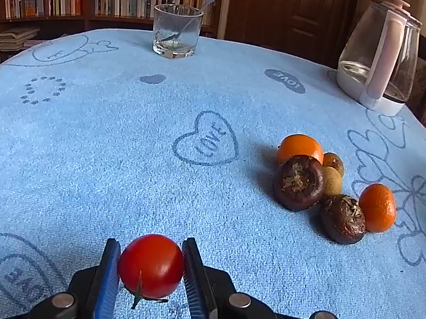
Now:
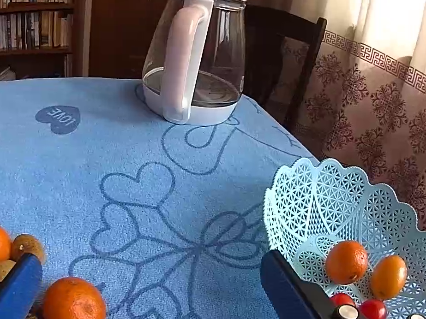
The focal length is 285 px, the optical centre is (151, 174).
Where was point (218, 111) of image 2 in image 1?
[394, 106]
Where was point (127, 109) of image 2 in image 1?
[331, 88]
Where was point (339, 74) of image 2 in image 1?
out of view
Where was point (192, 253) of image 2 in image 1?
[411, 194]
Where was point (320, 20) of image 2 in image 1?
out of view
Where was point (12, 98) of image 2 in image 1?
[232, 54]
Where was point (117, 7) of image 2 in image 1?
out of view
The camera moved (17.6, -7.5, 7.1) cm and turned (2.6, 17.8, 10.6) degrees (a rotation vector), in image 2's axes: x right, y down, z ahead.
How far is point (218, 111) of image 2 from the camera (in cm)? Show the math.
In image 1: (394, 106)
Lens distortion: too large to triangulate
Depth ≈ 38.8 cm
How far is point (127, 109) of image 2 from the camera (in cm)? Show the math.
In image 1: (331, 88)
Lens distortion: too large to triangulate
Depth ≈ 40.6 cm
